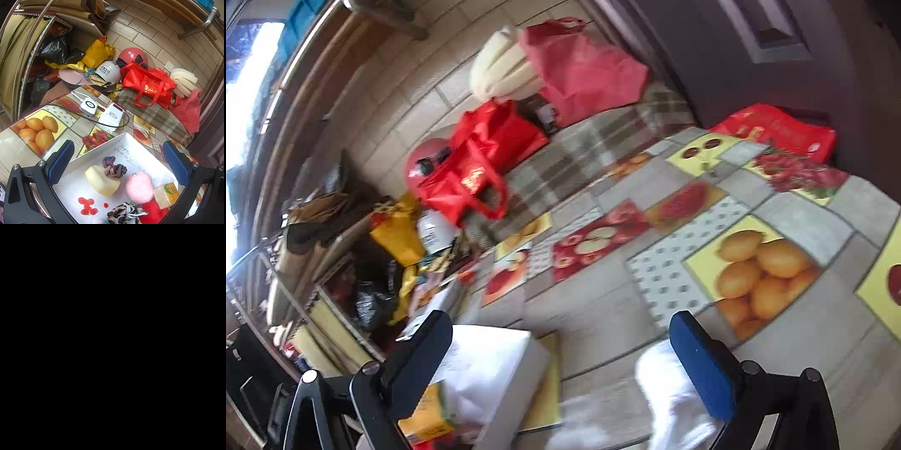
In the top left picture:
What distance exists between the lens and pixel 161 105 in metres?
0.700

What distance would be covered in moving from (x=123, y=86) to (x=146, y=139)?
37.7 cm

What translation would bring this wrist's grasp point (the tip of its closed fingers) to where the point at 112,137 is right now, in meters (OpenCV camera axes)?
(-0.006, 0.046, 0.207)

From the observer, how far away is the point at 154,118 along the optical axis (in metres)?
0.711

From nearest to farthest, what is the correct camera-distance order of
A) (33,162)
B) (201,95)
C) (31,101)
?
1. (33,162)
2. (31,101)
3. (201,95)

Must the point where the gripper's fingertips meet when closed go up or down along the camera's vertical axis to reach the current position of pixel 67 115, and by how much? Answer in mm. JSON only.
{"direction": "up", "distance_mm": 27}

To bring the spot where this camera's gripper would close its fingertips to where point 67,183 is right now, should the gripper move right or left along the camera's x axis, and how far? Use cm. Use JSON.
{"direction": "left", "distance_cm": 8.7}

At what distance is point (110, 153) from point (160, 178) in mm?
188

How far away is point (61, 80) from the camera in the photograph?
73.6cm

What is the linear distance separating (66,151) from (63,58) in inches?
30.34

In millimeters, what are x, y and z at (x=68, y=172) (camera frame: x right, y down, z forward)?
(-80, 107, 155)

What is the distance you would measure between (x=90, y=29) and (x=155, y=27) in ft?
2.085

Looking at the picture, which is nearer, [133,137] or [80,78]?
[133,137]

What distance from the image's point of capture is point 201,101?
30.94 inches

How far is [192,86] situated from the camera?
2.071 feet

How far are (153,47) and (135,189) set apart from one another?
1058 millimetres

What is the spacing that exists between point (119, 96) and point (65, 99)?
0.427 metres

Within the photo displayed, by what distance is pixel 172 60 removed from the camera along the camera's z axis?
0.824m

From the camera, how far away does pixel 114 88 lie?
0.758 m

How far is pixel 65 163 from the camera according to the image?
0.279 ft

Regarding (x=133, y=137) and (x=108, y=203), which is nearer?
(x=108, y=203)

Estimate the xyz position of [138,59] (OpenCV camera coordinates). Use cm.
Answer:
(18.3, -37.6, 68.2)

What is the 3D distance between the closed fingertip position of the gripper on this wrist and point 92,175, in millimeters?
78

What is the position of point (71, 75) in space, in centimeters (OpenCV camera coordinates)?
(-29.4, -25.8, 68.9)

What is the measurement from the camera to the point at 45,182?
4.7cm

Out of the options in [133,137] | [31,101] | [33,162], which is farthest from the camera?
[31,101]

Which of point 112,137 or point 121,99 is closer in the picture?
point 112,137
